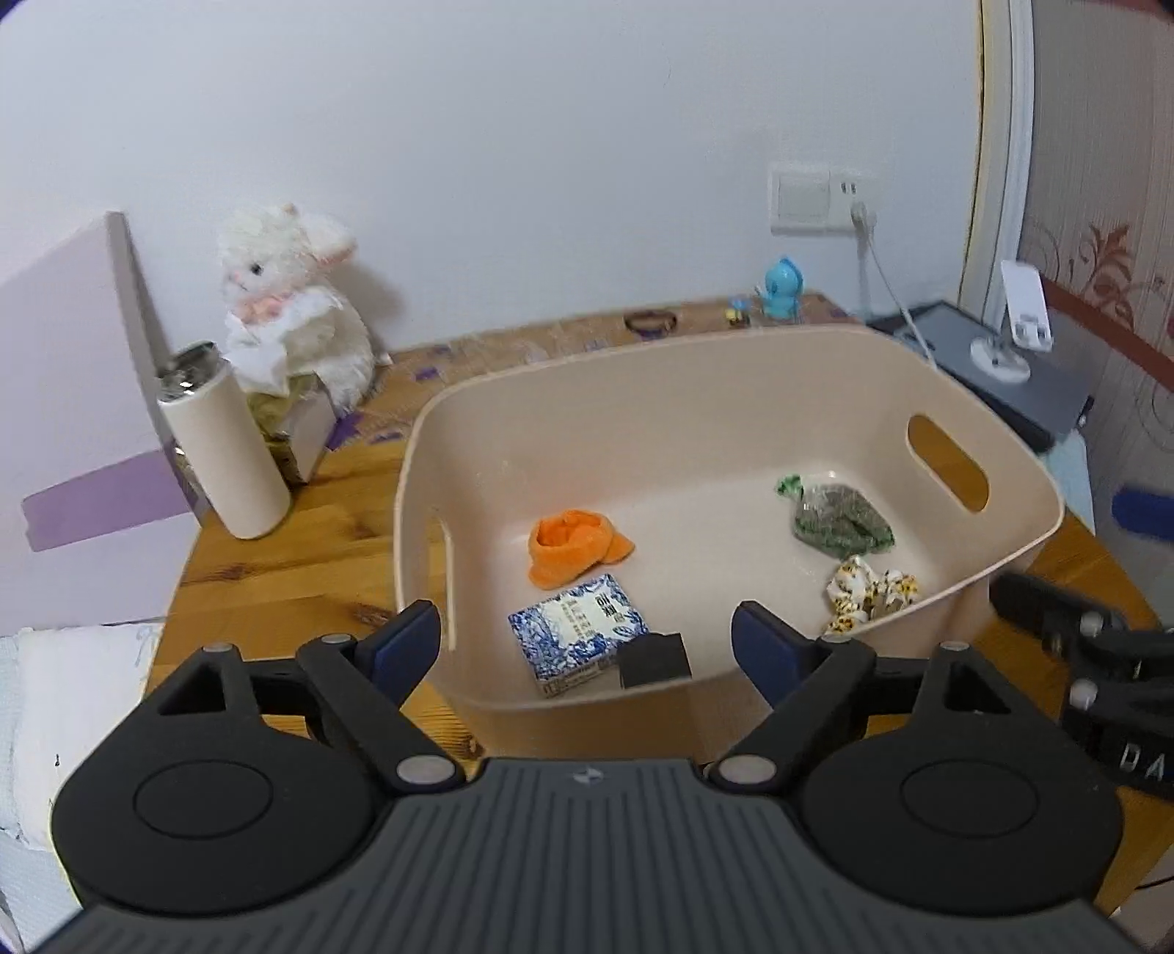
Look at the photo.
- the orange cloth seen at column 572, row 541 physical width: 0.052 meters
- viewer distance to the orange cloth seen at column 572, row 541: 0.322 meters
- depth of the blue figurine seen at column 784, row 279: 0.583 meters
